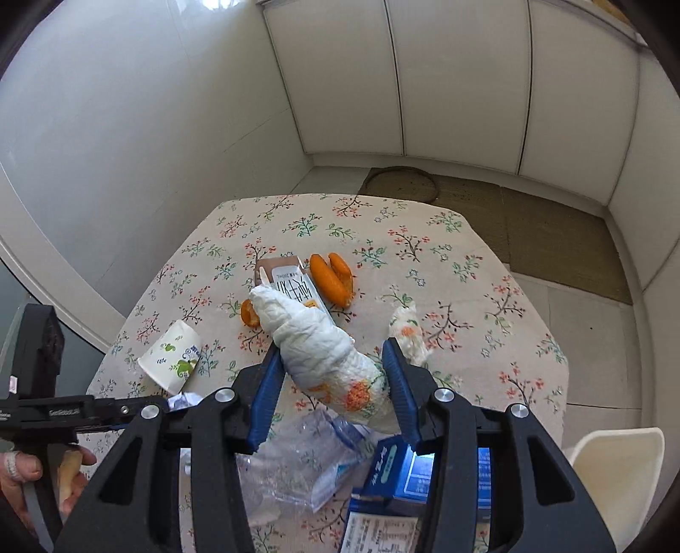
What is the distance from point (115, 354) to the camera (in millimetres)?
294

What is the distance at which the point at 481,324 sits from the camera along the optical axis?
0.240 m

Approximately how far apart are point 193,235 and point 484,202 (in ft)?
2.680

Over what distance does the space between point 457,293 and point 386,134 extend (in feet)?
2.340

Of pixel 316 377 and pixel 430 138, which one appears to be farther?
pixel 430 138

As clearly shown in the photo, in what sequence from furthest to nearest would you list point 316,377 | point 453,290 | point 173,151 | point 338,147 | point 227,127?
point 338,147 > point 227,127 > point 173,151 > point 453,290 > point 316,377

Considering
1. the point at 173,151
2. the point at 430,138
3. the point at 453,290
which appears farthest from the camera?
the point at 430,138

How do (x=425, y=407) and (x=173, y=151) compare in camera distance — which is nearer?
(x=425, y=407)

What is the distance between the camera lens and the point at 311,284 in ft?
0.888

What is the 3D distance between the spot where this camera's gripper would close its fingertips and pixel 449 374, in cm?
14.7

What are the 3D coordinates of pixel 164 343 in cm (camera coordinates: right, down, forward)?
(-19.9, 7.3, 25.5)

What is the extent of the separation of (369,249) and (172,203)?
0.497 m

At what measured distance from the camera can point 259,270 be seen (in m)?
0.263

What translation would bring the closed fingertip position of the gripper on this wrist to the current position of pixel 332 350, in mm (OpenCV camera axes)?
(-2, -10, -30)

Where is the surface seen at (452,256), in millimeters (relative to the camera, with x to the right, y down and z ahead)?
(142, -30, 293)

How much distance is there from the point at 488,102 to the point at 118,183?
952 millimetres

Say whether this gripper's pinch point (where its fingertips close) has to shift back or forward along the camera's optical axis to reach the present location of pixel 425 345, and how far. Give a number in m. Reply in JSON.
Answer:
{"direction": "forward", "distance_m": 0.111}

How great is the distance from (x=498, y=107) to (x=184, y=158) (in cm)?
86.2

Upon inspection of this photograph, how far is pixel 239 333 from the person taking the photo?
0.290 m

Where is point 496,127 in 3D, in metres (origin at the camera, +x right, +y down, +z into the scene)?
(0.484, -0.461, 0.572)

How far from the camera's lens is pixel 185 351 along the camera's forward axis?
25.7 cm

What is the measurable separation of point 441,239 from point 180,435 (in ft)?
1.075

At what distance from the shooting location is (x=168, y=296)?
0.353 metres

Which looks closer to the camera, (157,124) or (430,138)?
(157,124)

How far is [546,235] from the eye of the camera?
59.2cm

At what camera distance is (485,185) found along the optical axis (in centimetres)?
76.6

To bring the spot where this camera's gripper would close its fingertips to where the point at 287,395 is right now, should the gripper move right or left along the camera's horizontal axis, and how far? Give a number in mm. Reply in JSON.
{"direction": "left", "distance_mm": 47}
